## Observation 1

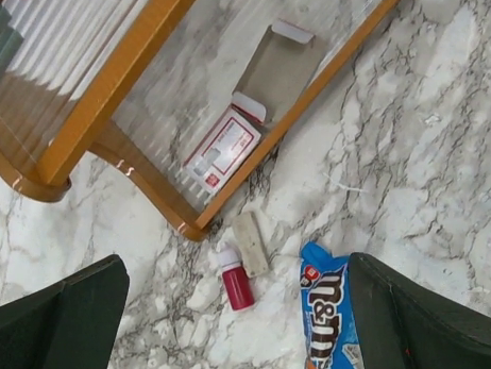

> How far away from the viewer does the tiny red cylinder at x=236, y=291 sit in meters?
roughly 0.344 m
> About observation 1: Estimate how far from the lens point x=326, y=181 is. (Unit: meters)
roughly 0.343 m
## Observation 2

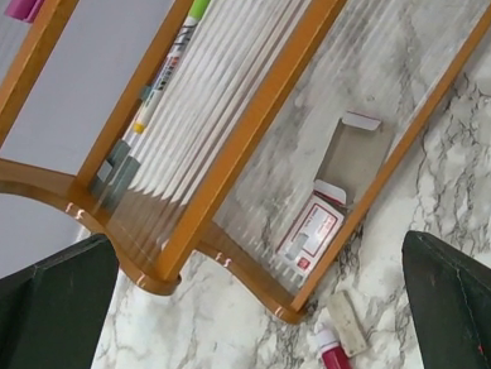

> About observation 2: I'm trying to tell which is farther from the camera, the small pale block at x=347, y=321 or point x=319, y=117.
point x=319, y=117
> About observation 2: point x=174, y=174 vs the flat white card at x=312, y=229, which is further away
the flat white card at x=312, y=229
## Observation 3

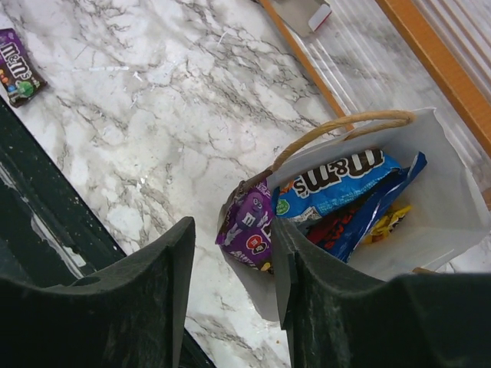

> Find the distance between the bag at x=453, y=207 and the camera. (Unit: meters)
roughly 0.205 m
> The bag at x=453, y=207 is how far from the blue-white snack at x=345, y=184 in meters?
roughly 0.076 m
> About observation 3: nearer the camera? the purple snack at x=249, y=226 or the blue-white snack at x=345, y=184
the purple snack
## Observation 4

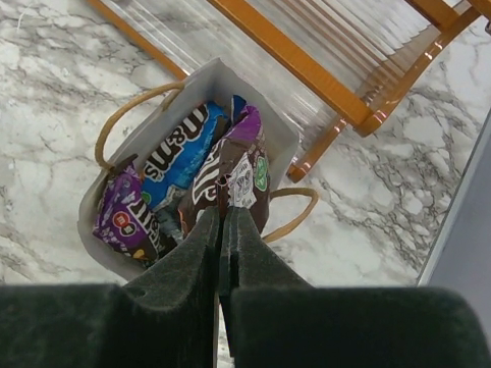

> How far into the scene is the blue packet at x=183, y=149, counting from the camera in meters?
roughly 0.324 m
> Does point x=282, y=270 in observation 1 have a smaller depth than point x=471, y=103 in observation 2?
yes
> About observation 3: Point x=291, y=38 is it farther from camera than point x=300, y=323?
yes
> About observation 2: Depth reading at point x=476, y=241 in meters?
roughly 0.382 m
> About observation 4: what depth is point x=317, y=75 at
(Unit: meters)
roughly 0.331 m
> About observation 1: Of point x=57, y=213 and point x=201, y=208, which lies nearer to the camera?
point x=201, y=208
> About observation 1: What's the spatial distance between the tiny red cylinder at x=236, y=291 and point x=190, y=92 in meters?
roughly 0.189 m
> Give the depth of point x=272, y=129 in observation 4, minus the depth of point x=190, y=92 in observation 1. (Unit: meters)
-0.094 m
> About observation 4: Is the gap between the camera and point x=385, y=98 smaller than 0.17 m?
no
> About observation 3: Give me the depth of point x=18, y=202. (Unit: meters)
roughly 0.434 m
